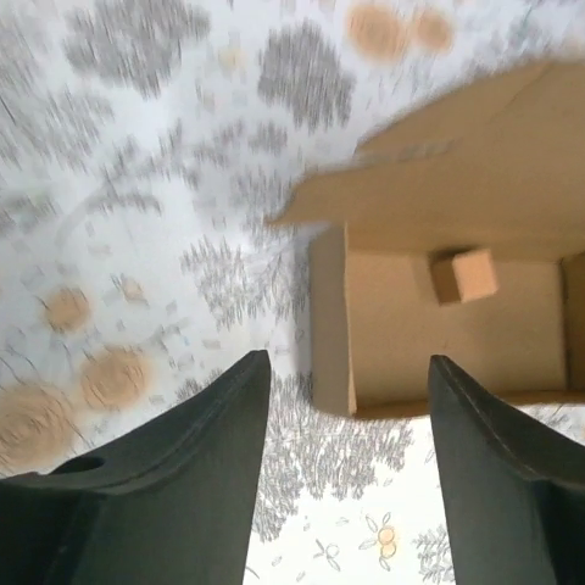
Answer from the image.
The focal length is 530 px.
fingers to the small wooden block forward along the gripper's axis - 12cm.
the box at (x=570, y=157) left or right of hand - Right.
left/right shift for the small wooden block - Right: 6cm.
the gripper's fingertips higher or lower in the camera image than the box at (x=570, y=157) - Lower.
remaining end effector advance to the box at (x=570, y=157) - 7cm.
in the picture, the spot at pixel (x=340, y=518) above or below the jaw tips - Below.
